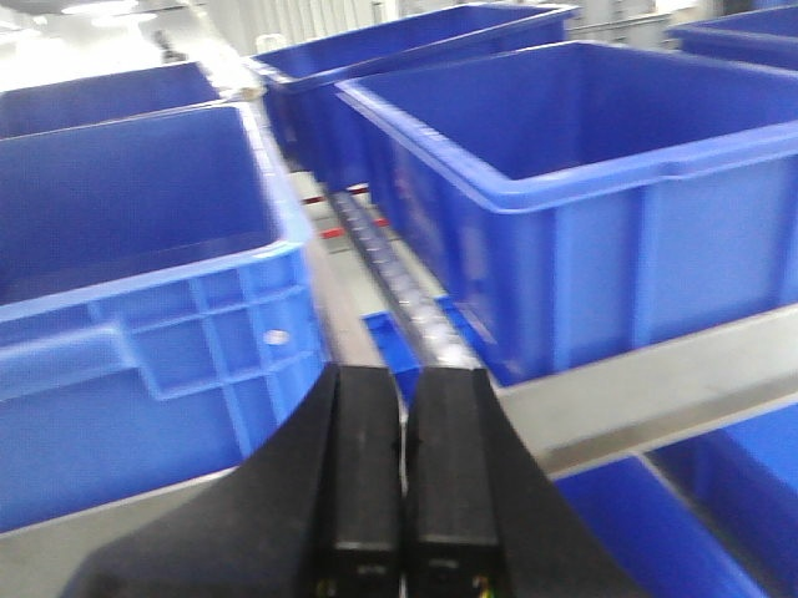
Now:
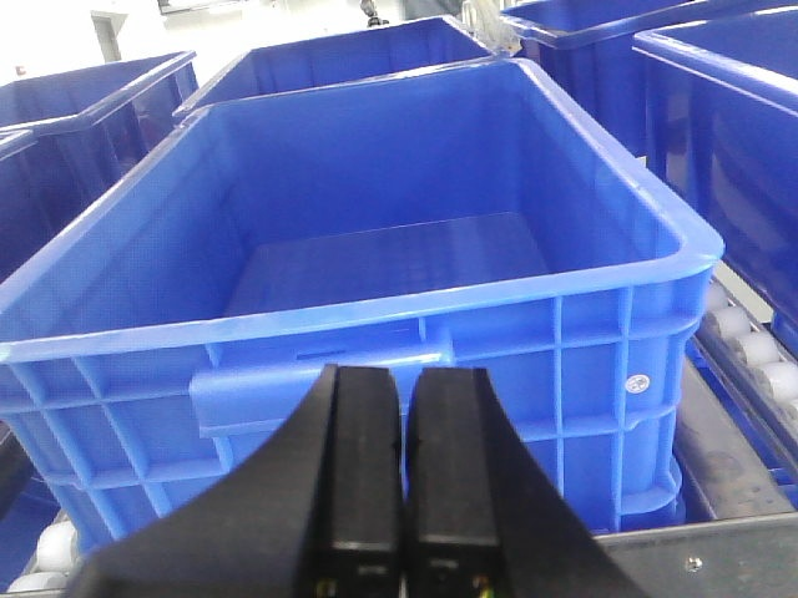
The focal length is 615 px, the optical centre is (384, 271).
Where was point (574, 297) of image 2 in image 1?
[205, 278]
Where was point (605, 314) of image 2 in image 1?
[236, 289]
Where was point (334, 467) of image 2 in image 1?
on the gripper
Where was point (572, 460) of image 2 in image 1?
[245, 401]
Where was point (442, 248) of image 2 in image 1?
hidden
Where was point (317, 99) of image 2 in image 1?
[59, 140]
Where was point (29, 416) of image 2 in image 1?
out of view
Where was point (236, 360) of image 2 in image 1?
out of view
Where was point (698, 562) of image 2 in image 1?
hidden
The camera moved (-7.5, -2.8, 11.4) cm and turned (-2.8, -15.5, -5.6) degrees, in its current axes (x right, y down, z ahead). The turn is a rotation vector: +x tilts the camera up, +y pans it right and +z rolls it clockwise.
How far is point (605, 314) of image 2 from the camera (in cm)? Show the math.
Same point in image 1: (236, 289)
Lens distortion: small
Corrected for the turn = (236, 289) rotated by (2.8, 15.5, 5.6) degrees = (405, 253)
Parallax in x = 405 - 605 = -200 px
Pixels from centre = 405 - 384 = 21 px
Depth = (focal length * move right - pixels from centre * move ahead) / parallax = (615 * (-7.5) - 21 * 11.4) / (-200) = (-4612.5 - 239.4) / (-200) = -4851.9 / (-200) = 24.3 cm
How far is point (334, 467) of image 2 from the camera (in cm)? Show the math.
Same point in image 1: it moves with the camera, so can't triangulate
Depth: about 9.1 cm
